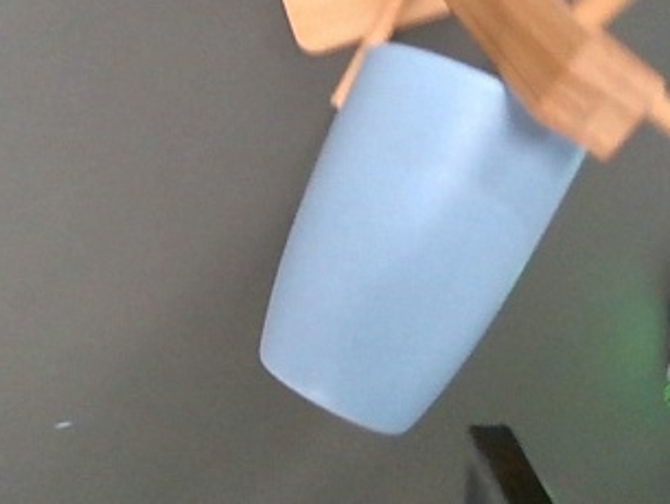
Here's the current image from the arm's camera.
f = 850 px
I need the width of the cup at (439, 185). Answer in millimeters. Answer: Approximately 68 millimeters.
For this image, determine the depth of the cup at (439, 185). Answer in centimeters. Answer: Maybe 23.9 centimeters.
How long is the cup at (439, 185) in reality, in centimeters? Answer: It measures roughly 10.6 centimeters.
